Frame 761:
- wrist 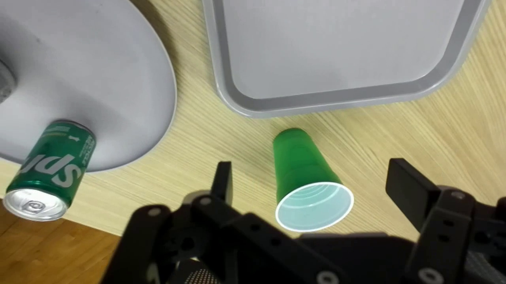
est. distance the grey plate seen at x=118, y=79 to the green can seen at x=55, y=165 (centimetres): 11.3
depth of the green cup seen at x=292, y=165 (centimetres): 34.4
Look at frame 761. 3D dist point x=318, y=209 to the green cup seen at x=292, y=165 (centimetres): 6.9
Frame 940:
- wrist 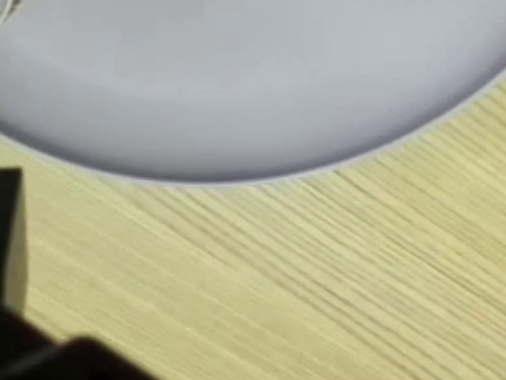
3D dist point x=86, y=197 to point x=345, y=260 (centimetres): 10.9
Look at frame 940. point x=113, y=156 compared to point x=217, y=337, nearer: point x=113, y=156
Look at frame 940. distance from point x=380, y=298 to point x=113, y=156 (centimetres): 13.3
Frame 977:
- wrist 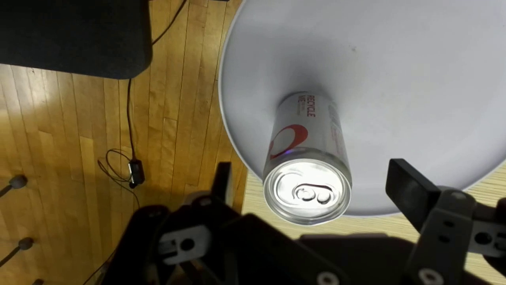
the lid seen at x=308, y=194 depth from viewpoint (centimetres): 18.1
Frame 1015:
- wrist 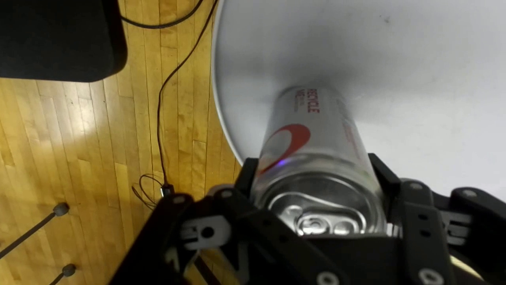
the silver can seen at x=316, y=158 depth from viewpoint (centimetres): 12.7
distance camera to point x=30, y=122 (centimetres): 138.4
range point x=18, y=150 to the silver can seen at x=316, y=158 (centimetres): 183.4
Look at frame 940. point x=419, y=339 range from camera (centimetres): 43.2
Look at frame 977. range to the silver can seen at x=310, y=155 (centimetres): 17.6
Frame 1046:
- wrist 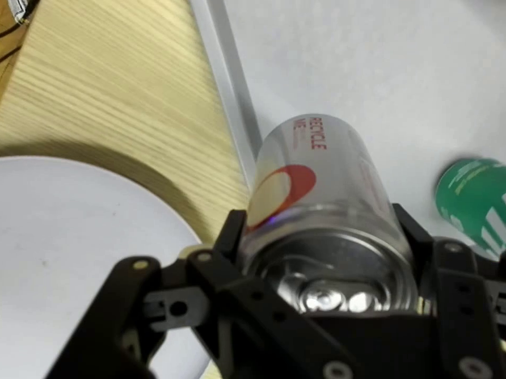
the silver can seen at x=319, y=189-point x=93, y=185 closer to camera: silver can seen at x=319, y=189
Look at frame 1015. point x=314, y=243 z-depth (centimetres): 9.4
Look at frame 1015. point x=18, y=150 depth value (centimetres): 148.4
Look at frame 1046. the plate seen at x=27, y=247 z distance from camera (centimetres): 28.5
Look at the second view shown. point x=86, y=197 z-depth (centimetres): 38.0
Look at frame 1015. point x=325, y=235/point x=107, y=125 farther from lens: point x=107, y=125
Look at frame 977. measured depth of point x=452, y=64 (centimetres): 22.9
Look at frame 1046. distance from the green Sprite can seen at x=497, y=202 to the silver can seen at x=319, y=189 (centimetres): 18.1
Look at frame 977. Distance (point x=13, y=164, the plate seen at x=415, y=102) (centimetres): 189.1
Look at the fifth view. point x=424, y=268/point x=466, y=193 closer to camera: point x=424, y=268
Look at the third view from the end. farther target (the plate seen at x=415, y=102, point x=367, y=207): point x=367, y=207
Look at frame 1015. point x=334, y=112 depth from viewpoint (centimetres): 16.6
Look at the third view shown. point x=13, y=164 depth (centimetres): 151.2
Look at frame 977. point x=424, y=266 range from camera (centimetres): 7.4
